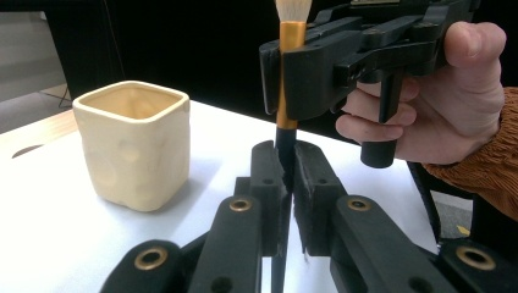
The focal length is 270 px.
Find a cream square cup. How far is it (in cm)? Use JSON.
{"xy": [148, 148], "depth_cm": 23.0}
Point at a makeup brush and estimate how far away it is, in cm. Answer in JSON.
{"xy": [286, 141], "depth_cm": 8.8}
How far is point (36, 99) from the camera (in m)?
1.719
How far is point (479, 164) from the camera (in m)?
0.205
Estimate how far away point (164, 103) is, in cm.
28.8
